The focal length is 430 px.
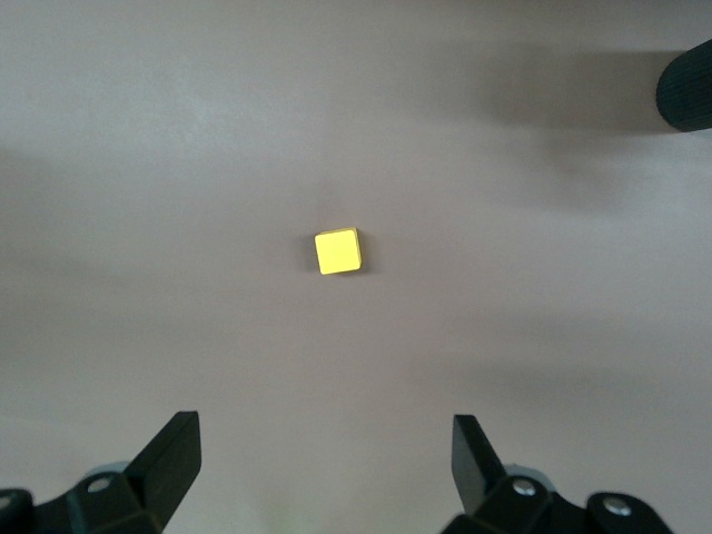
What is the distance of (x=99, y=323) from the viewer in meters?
0.62

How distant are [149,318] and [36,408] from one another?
241 millimetres

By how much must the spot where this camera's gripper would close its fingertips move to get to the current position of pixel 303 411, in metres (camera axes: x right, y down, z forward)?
(-0.070, 0.147, 0.462)

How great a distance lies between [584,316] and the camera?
57.9cm

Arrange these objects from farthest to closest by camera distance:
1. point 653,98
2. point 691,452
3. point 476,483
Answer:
point 691,452
point 653,98
point 476,483

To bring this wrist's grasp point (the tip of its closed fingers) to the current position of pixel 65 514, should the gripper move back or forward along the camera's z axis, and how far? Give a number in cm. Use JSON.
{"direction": "back", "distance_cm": 6.3}

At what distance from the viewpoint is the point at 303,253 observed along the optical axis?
586mm

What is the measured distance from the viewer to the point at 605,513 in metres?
0.09

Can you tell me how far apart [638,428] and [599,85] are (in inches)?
18.50

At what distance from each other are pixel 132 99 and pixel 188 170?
0.12 metres

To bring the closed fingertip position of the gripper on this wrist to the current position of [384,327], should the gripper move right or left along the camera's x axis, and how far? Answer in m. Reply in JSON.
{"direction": "right", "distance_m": 0.046}

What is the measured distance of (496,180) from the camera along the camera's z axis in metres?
0.56

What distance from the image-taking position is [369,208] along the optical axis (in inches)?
22.47

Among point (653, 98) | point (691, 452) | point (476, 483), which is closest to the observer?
point (476, 483)

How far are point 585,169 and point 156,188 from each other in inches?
22.29

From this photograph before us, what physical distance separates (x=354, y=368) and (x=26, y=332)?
487 millimetres

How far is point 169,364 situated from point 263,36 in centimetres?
46.8

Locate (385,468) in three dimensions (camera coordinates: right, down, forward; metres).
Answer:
(0.039, 0.296, 0.634)

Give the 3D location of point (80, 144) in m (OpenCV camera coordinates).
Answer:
(-0.376, -0.169, 0.577)

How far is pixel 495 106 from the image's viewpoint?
0.54m

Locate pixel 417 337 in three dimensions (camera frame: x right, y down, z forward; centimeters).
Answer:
(8.2, 9.5, 59.7)

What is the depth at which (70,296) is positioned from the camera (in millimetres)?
615

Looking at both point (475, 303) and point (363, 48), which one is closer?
point (363, 48)

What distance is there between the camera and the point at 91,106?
0.57 m

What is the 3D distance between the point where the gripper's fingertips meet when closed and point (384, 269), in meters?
0.43

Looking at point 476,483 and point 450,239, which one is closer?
point 476,483

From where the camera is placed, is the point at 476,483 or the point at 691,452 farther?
the point at 691,452
